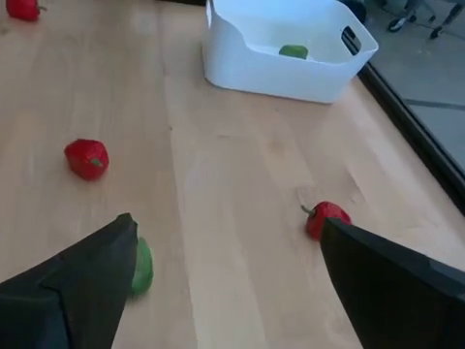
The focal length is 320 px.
* **the pepper at x=86, y=150 grasp width:** 0.031m.
* **the pepper at x=86, y=150 camera distance:** 0.245m.
